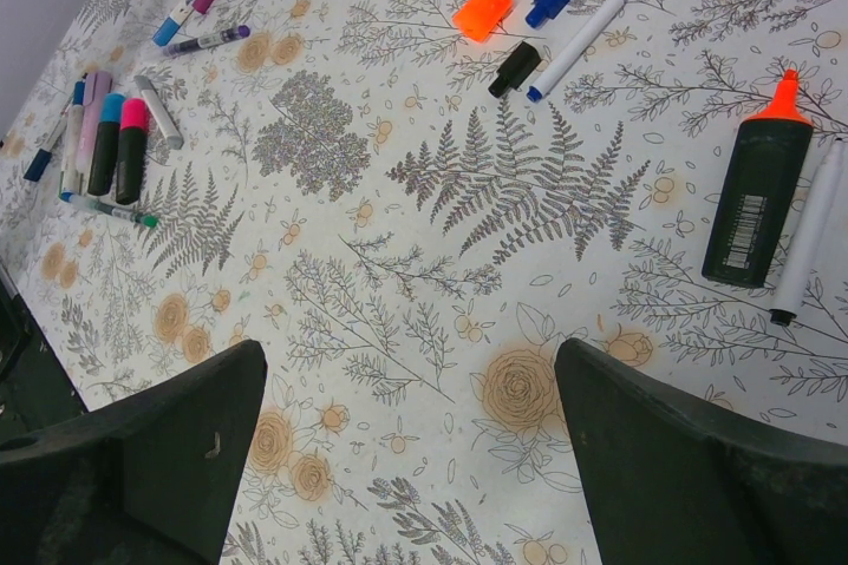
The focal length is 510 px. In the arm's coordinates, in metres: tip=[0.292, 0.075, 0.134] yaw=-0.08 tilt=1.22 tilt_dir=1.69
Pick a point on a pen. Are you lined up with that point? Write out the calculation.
Pen: at (802, 251)
Spot straight below the gripper: (534, 388)
Error right in the image ≈ 0.120 m
Error up in the image ≈ 0.050 m
Image right, in the arm's axes = (cos(yaw), sin(yaw)) = (cos(-0.08), sin(-0.08)) = (0.997, -0.080)
Image up, in the arm's axes = (-sin(yaw), cos(yaw)) = (0.080, 0.997)
Move = error right × image right + error up × image up = 0.120 × (0.997, -0.080) + 0.050 × (0.080, 0.997) = (0.124, 0.040) m
Target = tip + move = (0.292, 0.075) + (0.124, 0.040) = (0.416, 0.115) m
Distance to move = √(0.124² + 0.040²) = 0.130 m
Lined up (within 0.02 m)? 0.130 ≥ 0.02, so no
